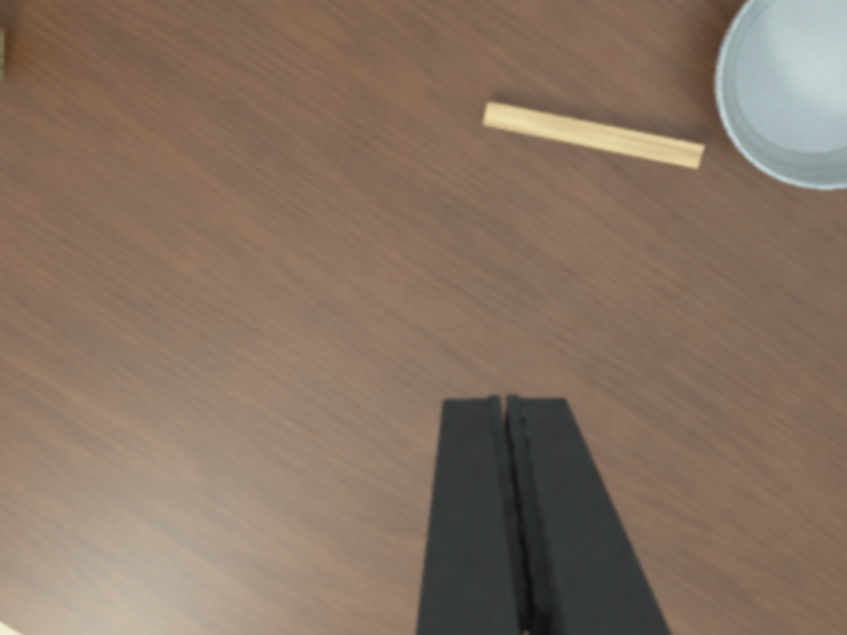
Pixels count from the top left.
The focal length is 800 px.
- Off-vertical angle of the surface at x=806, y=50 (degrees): 90°
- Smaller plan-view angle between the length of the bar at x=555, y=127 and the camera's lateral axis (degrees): 11°
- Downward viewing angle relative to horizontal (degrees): 68°
